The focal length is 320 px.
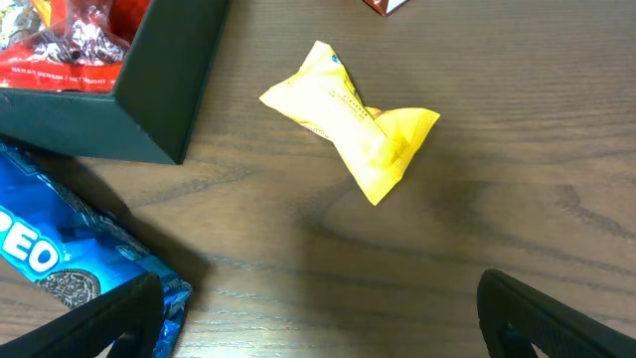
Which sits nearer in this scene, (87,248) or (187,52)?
(87,248)

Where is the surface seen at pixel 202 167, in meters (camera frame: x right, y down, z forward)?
(-0.079, -0.007, 0.225)

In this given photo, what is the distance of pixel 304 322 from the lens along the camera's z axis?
0.185 metres

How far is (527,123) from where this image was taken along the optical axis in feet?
0.764

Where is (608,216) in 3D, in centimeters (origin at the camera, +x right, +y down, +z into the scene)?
(18.8, 2.5, 20.5)

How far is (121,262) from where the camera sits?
165 millimetres

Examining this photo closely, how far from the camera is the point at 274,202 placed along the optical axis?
214 millimetres

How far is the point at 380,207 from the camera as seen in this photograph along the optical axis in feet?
0.692

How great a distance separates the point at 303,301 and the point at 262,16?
23.5cm

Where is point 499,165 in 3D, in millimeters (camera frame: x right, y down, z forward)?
(127, -8, 220)

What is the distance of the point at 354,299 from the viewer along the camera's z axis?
0.621 ft

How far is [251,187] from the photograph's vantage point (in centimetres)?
21.8

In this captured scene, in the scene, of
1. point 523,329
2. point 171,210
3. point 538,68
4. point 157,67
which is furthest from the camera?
point 538,68

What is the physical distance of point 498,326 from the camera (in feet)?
0.264

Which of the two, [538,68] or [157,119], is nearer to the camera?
[157,119]

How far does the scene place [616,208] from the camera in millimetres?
207

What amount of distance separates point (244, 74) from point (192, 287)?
0.162 m

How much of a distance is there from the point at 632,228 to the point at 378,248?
16.1 centimetres

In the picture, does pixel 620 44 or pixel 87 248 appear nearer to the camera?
pixel 87 248

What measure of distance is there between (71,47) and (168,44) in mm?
64

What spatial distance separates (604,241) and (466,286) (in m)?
0.094

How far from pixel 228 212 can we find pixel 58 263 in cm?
9.1

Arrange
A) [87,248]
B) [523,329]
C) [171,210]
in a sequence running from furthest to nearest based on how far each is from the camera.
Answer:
[171,210]
[87,248]
[523,329]
